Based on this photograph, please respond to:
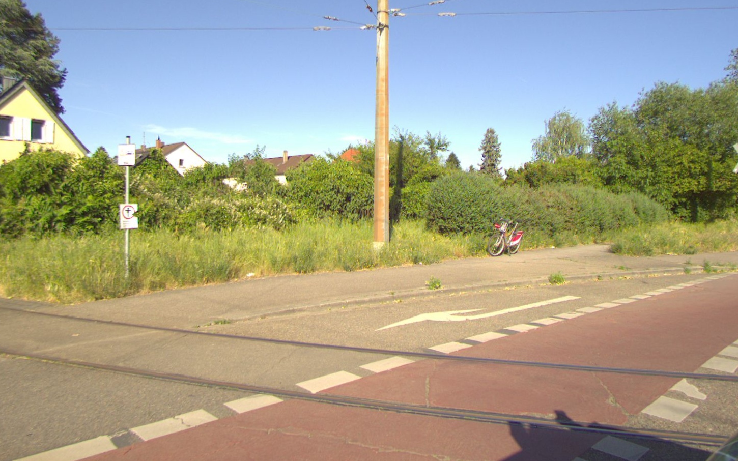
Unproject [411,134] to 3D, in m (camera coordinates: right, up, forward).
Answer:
(1.95, 4.34, 23.56)

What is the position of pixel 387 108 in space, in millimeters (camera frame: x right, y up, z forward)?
(456, 2950, 12642)

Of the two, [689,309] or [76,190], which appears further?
[76,190]

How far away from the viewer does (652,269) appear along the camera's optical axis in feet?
45.4

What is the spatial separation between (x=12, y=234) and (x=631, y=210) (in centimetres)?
2422

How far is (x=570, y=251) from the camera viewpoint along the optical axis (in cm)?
1749

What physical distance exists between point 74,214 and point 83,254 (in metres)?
3.05

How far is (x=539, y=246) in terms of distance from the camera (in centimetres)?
1767

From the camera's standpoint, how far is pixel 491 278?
1106 cm

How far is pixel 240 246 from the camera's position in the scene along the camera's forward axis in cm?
1193

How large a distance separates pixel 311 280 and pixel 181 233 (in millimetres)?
5391

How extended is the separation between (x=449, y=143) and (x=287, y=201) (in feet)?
32.4

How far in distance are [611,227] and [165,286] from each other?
20326 mm

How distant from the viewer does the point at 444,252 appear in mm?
13630

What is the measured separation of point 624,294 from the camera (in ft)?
33.1

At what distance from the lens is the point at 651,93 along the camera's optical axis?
38.2 meters

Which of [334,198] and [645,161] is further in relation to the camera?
[645,161]

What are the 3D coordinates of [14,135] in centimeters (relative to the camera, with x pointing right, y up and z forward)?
(-2056, 527, 2752)

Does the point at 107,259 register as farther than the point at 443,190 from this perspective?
No

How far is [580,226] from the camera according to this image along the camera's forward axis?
21069mm

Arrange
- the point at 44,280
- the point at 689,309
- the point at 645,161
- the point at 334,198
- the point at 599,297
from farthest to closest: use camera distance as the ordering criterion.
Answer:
1. the point at 645,161
2. the point at 334,198
3. the point at 599,297
4. the point at 689,309
5. the point at 44,280

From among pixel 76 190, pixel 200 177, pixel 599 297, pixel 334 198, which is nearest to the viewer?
pixel 599 297

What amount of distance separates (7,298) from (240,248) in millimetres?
4509
